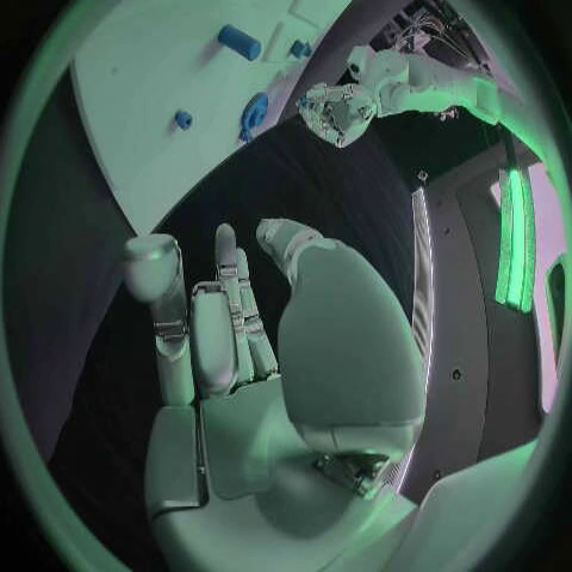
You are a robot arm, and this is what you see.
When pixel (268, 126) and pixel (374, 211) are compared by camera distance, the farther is pixel (374, 211).
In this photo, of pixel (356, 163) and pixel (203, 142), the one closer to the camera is pixel (203, 142).
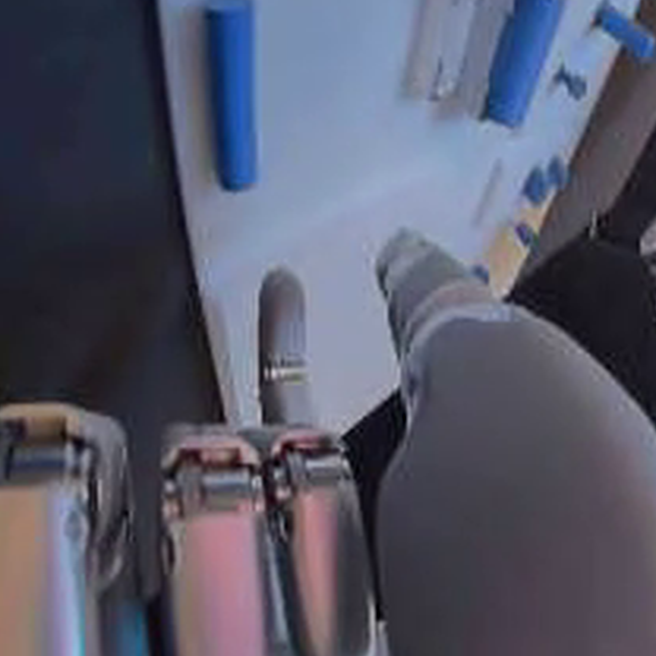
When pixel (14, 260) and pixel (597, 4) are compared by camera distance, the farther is pixel (597, 4).
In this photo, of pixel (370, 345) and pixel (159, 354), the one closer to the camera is pixel (159, 354).
